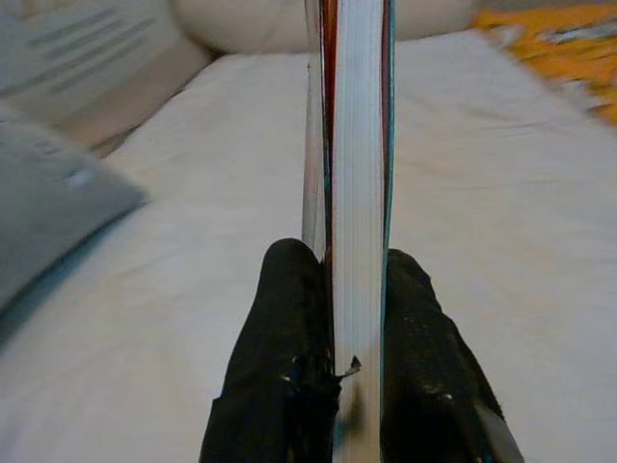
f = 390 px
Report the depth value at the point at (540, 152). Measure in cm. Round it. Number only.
51
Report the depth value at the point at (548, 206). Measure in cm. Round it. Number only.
42
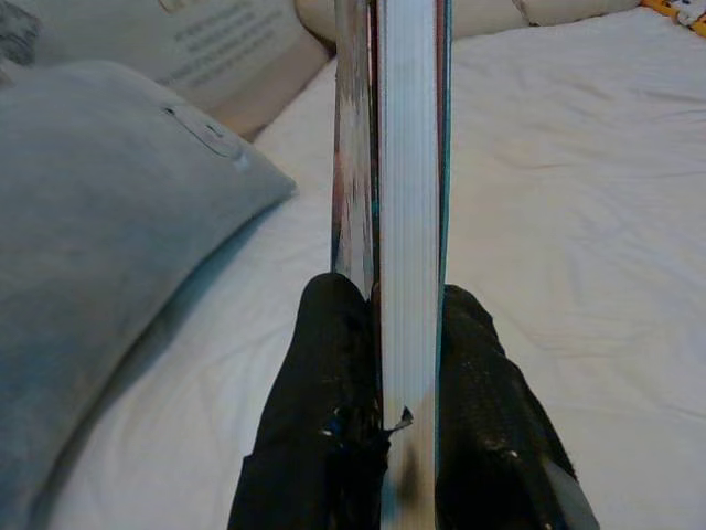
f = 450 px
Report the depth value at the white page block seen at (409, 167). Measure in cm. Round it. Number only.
7
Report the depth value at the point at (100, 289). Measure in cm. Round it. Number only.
31
